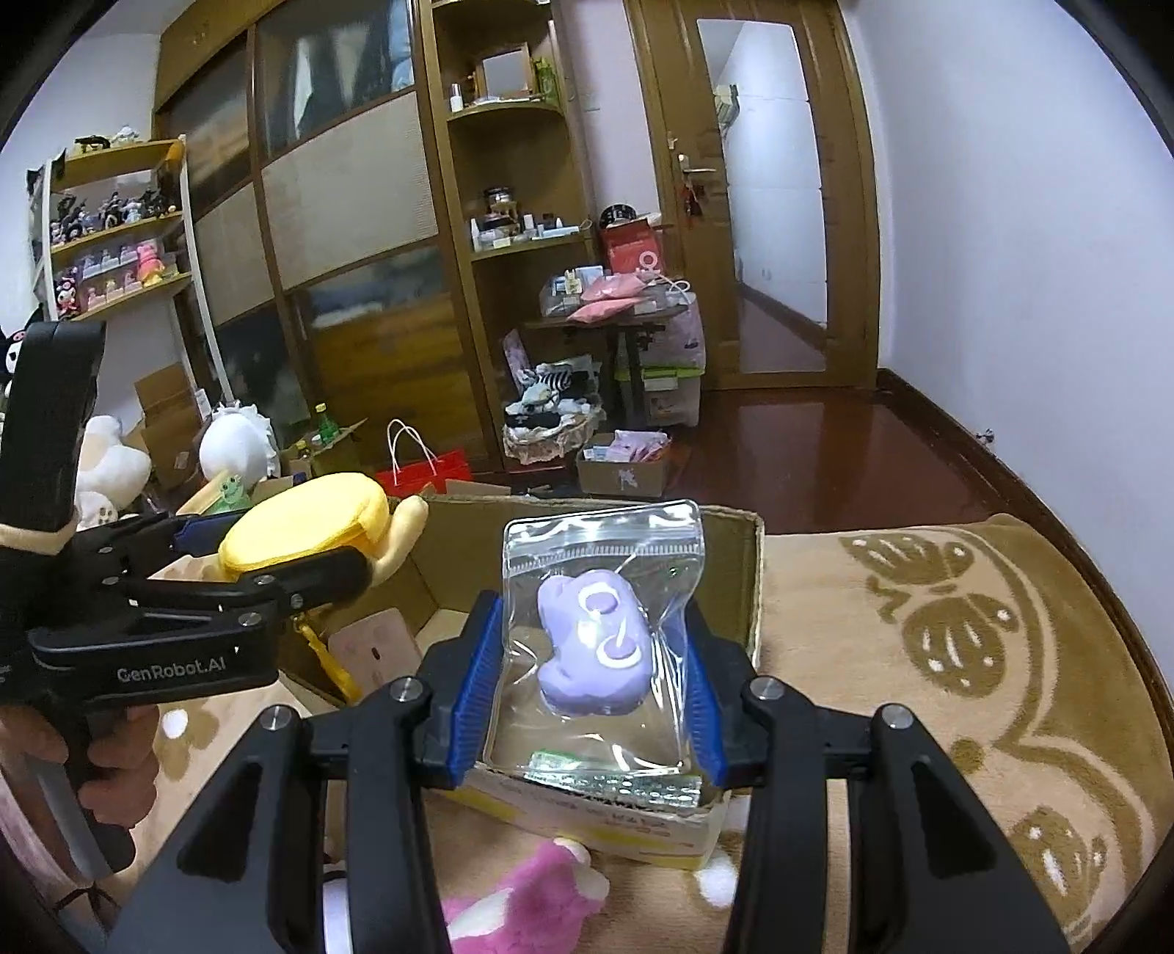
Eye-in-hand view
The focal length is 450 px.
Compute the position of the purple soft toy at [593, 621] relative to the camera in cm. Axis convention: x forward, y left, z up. 10.6, -0.2, -3.2
